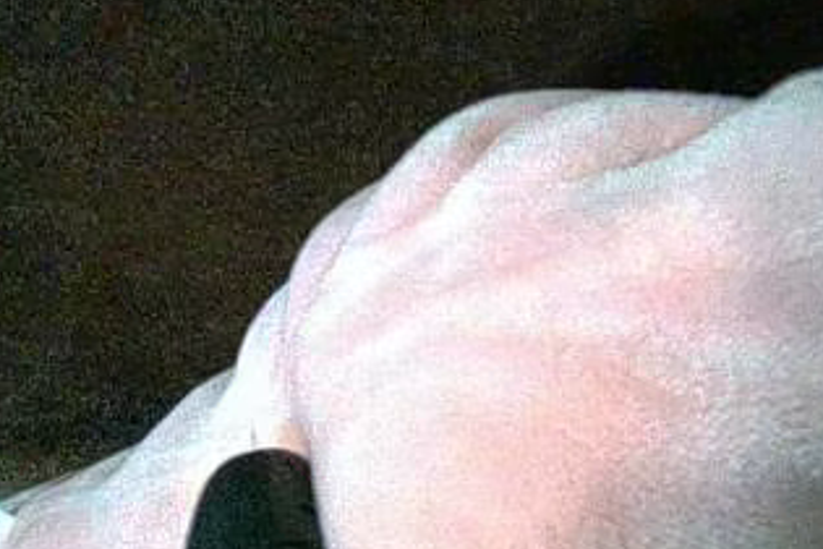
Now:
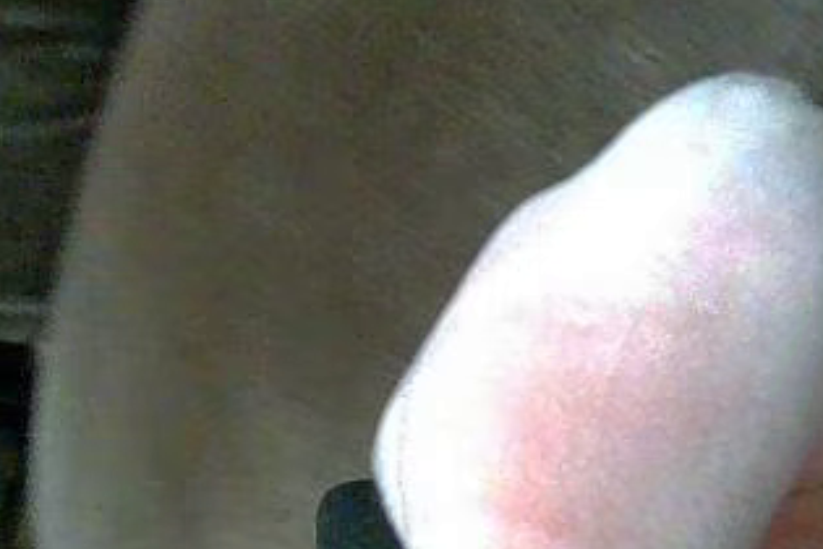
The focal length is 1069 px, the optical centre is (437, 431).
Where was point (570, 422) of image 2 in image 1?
moved
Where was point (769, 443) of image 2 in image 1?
moved
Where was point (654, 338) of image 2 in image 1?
moved
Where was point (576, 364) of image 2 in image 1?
moved
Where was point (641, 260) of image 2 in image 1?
moved
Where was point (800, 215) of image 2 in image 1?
moved
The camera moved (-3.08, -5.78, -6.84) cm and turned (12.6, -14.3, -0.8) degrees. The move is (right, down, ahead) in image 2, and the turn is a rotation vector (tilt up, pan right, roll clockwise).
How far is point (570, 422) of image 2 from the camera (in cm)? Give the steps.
Match in image 1: it moved, so can't triangulate
Depth by eye ≈ 6.2 cm
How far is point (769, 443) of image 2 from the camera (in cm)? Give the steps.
Match in image 1: it moved, so can't triangulate
Depth by eye ≈ 6.4 cm
